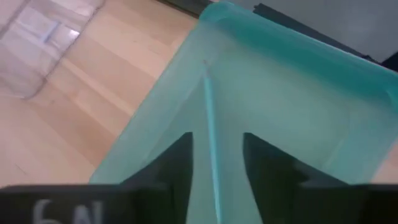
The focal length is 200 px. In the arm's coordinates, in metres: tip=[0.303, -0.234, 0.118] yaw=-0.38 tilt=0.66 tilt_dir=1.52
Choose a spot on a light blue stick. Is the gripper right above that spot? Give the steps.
Light blue stick: at (210, 118)
Where the gripper would land: (234, 156)
Error right in the picture: about -0.026 m
Error up in the picture: about 0.043 m
Picture right, in the arm's axes = (cos(yaw), sin(yaw)) = (cos(-0.38), sin(-0.38)) = (0.929, -0.371)
Picture up, in the arm's axes = (-sin(yaw), cos(yaw)) = (0.371, 0.929)
Move = error right * picture right + error up * picture up = -0.026 * (0.929, -0.371) + 0.043 * (0.371, 0.929) = (-0.008, 0.050) m
Goal = tip + move = (0.303, -0.234) + (-0.008, 0.050) = (0.295, -0.184) m
Length of the move = sqrt((-0.008)^2 + 0.050^2) = 0.051 m
Lined up (within 0.02 m)? 0.051 >= 0.02, so no
